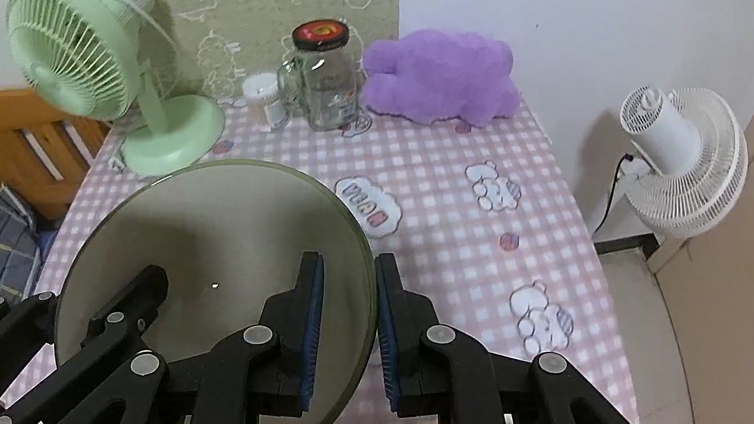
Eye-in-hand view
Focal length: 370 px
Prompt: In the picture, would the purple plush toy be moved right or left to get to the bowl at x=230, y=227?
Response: Left

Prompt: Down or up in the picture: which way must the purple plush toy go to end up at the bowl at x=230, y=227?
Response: Down

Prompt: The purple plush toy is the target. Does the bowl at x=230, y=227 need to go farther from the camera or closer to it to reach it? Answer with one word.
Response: Farther

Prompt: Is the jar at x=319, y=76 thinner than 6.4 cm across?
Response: No

